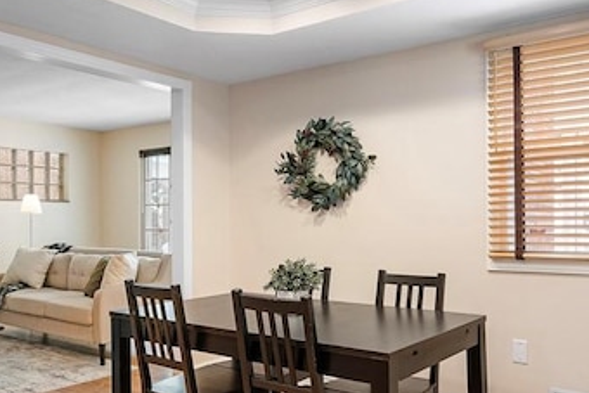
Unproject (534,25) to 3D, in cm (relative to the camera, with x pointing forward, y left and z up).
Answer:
(330, -128, 91)

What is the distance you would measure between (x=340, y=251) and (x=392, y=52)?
131 centimetres

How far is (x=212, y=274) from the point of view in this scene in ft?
14.8

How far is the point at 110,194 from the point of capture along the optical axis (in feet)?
26.5

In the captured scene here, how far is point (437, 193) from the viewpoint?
11.8 ft

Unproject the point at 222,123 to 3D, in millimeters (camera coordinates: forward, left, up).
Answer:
(4656, 545, 545)

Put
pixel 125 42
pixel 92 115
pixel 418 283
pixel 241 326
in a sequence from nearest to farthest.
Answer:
pixel 241 326 < pixel 418 283 < pixel 125 42 < pixel 92 115

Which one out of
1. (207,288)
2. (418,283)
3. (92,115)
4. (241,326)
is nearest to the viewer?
(241,326)

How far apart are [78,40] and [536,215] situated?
2785 mm

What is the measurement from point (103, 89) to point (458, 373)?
13.3 ft

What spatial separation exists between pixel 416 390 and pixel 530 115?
168 centimetres

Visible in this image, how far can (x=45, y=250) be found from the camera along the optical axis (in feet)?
21.2

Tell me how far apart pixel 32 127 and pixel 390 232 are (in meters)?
5.35

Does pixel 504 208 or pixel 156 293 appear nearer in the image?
pixel 156 293

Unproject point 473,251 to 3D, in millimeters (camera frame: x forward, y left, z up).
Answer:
(3457, -1029, -322)

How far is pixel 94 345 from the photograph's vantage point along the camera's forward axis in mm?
5278

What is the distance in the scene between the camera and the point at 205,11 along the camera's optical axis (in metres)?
3.49

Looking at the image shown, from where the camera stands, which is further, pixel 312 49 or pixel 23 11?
pixel 312 49

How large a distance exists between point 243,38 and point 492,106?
4.84 ft

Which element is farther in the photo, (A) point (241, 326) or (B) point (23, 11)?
(B) point (23, 11)

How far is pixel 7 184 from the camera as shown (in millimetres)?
7194

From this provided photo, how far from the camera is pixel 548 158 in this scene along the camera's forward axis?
10.6ft

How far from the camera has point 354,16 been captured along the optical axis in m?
3.24
